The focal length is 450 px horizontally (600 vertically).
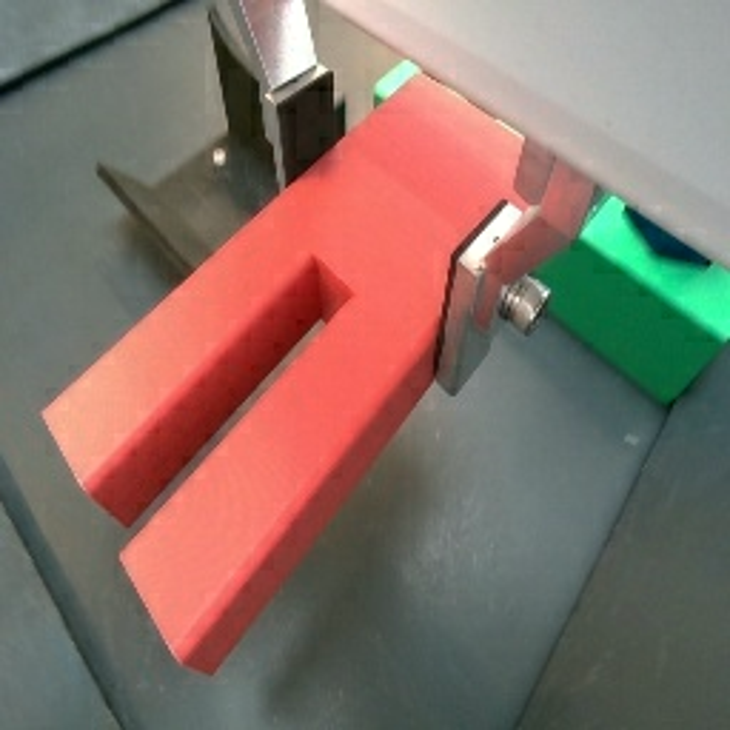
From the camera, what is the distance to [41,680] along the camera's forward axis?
0.564 feet

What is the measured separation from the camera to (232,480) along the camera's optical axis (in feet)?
0.370

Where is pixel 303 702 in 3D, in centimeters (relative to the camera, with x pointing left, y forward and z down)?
(2.3, 18.9, 10.8)

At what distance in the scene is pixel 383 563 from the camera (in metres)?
0.214

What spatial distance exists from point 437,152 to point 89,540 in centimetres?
20.9

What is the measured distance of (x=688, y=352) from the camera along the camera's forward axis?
22.8 centimetres

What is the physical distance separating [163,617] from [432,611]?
0.137 m

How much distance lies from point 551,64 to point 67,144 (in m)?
0.393

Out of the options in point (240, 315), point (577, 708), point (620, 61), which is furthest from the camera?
point (577, 708)

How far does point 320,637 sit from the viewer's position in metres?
0.200

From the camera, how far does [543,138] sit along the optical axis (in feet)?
0.231

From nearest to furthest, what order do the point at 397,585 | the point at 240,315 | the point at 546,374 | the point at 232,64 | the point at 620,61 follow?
1. the point at 620,61
2. the point at 240,315
3. the point at 397,585
4. the point at 546,374
5. the point at 232,64

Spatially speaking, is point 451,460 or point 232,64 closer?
point 451,460

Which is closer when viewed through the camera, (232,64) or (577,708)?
(577,708)

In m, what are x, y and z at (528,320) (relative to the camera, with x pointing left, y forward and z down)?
(-0.044, 0.114, -0.009)

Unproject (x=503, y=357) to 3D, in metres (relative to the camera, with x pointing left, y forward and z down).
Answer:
(-0.088, 0.267, -0.003)

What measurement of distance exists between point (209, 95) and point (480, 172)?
30.6 centimetres

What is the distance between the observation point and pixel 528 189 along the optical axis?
10.8 cm

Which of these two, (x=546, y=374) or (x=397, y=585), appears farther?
(x=546, y=374)

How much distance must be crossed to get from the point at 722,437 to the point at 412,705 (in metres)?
0.176

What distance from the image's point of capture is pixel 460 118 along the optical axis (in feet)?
0.538

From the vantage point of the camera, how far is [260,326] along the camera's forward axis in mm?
137

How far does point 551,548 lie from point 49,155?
40.1 centimetres
